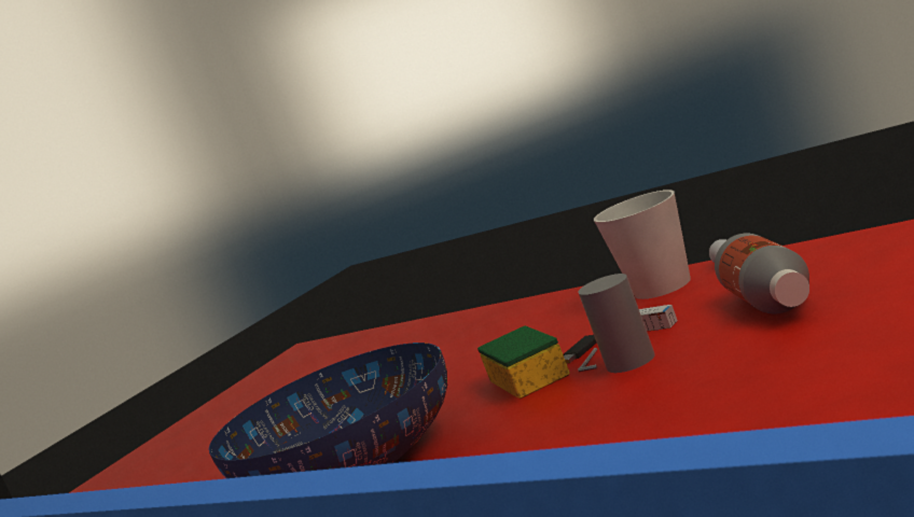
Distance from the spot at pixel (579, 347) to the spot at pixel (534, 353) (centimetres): 8 cm
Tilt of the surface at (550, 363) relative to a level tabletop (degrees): 90°
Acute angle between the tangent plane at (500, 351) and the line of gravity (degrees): 89°
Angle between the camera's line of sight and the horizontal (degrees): 10°
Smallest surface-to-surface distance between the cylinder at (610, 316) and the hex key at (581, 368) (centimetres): 1 cm
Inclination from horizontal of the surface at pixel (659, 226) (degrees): 82°
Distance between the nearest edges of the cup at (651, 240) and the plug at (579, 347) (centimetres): 10 cm
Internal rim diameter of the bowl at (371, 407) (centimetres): 23 cm
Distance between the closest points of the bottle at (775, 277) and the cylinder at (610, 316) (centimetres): 9 cm
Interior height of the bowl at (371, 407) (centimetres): 6 cm
